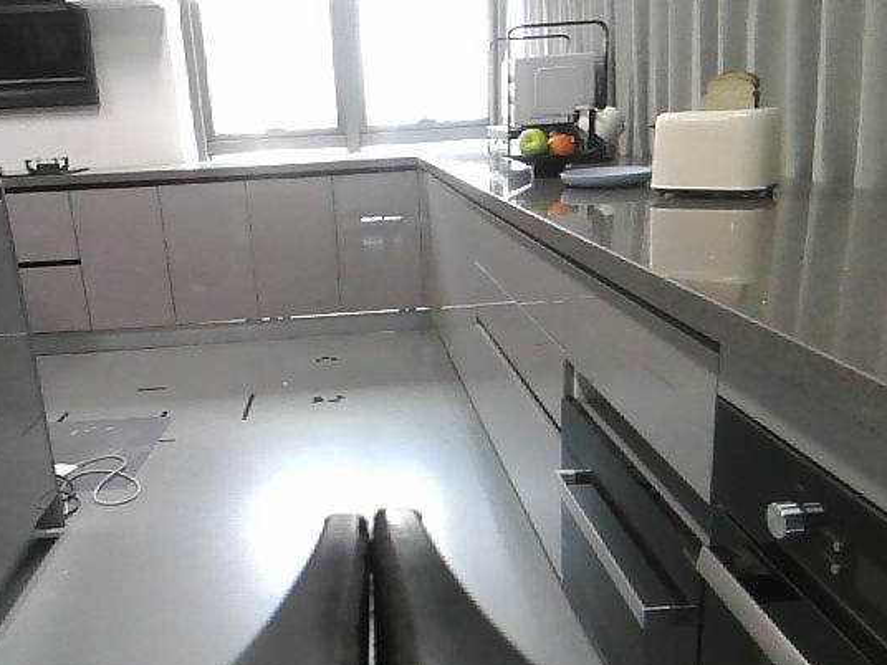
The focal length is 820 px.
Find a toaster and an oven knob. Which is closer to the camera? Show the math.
Toaster: at (705, 149), depth ≈ 153.7 cm
Oven knob: at (786, 516), depth ≈ 70.7 cm
Depths: 70.7 < 153.7
Closer: oven knob
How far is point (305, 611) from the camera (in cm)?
8.8
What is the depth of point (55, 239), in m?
3.771
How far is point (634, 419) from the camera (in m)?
1.125
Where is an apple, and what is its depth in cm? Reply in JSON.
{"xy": [532, 139], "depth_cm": 222.4}
